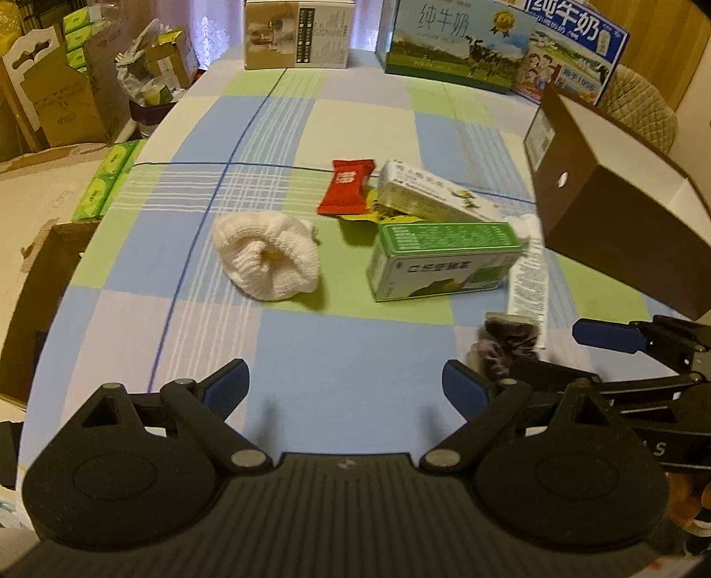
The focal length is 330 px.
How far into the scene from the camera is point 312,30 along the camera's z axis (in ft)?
1.43

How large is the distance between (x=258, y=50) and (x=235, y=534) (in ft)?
2.01

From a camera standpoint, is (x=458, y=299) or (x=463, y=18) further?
(x=463, y=18)

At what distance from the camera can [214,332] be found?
22.6 centimetres

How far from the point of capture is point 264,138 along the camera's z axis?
36.5 centimetres

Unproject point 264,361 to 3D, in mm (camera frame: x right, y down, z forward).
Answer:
(-57, 54, 220)

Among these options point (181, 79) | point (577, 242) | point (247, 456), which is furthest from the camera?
point (181, 79)

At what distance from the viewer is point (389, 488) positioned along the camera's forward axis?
5.2 centimetres

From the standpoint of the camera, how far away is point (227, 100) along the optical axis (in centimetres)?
41.2

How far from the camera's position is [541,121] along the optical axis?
37.5 centimetres

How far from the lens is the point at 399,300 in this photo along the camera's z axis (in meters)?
0.26

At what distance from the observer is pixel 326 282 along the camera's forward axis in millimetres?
262

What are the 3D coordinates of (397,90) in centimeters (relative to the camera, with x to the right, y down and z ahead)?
(8.3, -32.1, 48.0)

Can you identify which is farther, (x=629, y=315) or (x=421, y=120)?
(x=421, y=120)

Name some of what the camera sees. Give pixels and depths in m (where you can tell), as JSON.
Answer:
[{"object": "padded chair", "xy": [644, 106]}, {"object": "beige box", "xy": [297, 33], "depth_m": 0.435}, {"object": "green box", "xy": [441, 260], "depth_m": 0.225}, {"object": "white rolled sock", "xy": [269, 258], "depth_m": 0.221}, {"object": "brown open box", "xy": [622, 208], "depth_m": 0.238}, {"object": "red snack packet", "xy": [347, 187], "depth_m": 0.298}]

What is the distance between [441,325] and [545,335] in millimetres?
102

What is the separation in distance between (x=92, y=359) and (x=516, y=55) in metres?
0.79

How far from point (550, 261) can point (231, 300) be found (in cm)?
31.7
